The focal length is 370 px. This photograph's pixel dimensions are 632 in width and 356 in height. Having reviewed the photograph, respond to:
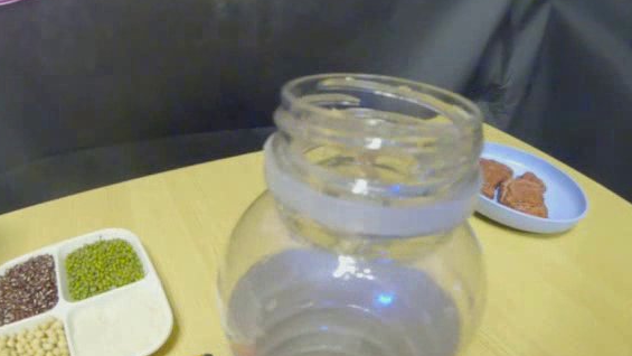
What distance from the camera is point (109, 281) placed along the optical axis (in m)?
0.217

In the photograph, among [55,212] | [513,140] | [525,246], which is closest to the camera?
[55,212]

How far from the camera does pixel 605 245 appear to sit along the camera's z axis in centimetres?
33.9

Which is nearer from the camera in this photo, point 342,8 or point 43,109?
point 43,109

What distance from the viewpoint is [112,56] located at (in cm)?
40.3

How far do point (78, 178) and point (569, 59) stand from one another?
1.191 meters

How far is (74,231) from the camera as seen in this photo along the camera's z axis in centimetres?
28.1

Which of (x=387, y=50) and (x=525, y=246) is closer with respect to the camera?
(x=525, y=246)

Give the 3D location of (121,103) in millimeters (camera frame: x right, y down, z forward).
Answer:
(-261, -123, 439)

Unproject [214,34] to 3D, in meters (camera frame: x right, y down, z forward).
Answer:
(-0.139, -0.232, 0.461)

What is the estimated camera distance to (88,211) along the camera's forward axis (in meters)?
0.311

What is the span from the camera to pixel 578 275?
0.290 m

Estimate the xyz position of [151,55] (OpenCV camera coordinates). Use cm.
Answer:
(-21.6, -19.4, 43.1)

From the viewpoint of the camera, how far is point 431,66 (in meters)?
0.679

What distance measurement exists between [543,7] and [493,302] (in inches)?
39.87

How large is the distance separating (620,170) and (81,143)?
1.213 meters

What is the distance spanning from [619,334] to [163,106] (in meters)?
0.613

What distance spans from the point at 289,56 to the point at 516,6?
2.121 feet

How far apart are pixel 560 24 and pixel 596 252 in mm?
879

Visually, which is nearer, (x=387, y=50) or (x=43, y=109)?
(x=43, y=109)

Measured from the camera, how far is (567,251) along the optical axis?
327 millimetres

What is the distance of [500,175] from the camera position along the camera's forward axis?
433mm

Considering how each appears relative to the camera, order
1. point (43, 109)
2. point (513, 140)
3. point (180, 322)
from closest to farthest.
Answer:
point (180, 322) → point (43, 109) → point (513, 140)
